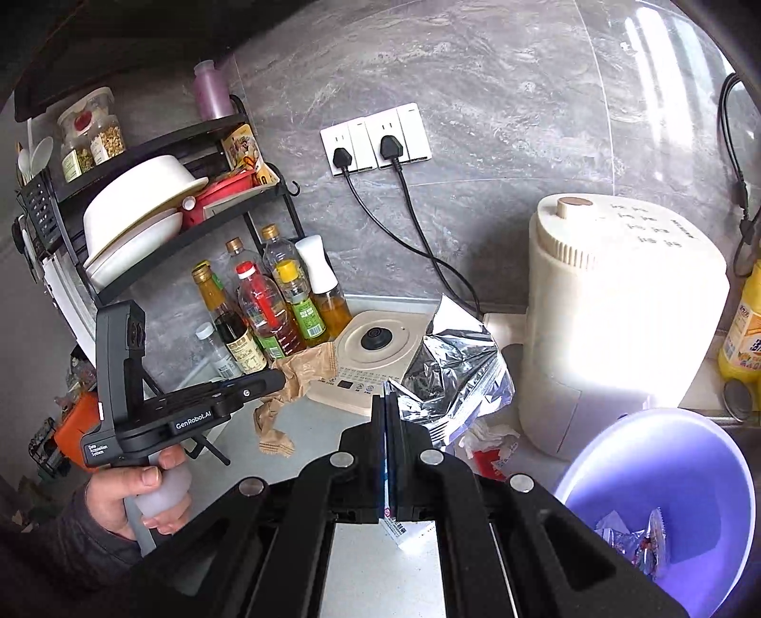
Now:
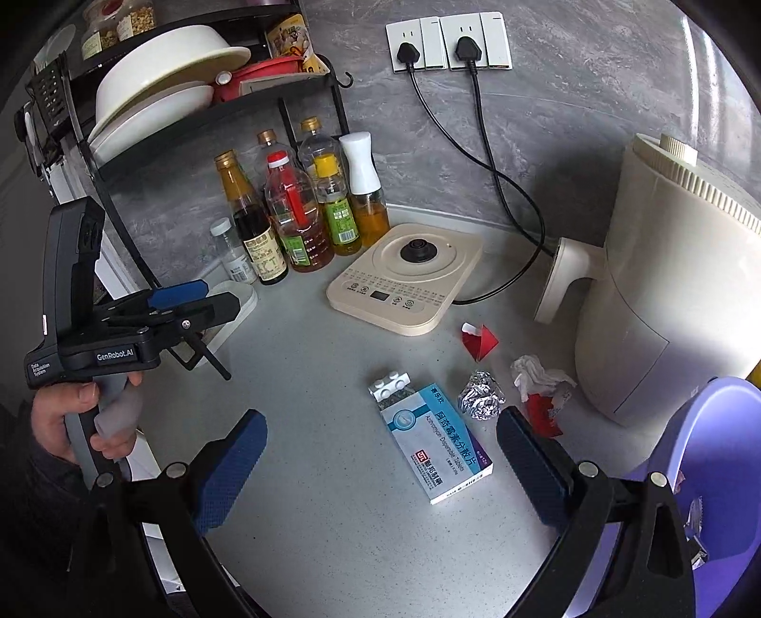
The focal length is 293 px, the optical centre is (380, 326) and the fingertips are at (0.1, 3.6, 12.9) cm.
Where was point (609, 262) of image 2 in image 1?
[529, 329]
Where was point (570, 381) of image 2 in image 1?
[514, 434]
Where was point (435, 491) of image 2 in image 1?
[401, 538]
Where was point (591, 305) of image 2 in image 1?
[523, 365]
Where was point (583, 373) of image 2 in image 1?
[525, 425]
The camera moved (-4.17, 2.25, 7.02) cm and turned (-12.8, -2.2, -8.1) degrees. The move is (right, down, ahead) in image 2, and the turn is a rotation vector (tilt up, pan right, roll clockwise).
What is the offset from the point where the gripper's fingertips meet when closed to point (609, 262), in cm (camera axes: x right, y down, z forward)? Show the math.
In image 1: (529, 329)
Lens distortion: too large to triangulate
Estimated depth ≈ 20.0 cm
Right of the camera ≈ 20.8 cm
Down from the camera ≈ -5.8 cm
Offset = (right, down, depth) - fingertips = (20.8, -5.8, 20.0) - (0.1, 3.6, 12.9) = (20.7, -9.4, 7.1) cm
Between the fingers? no
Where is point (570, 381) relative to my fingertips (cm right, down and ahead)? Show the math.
In image 1: (514, 434)
Lens distortion: too large to triangulate
Estimated depth ≈ 26.0 cm
Right of the camera ≈ 20.3 cm
Down from the camera ≈ 5.9 cm
Offset = (right, down, depth) - fingertips = (20.3, 5.9, 26.0) - (0.1, 3.6, 12.9) = (20.2, 2.3, 13.1) cm
Between the fingers? no
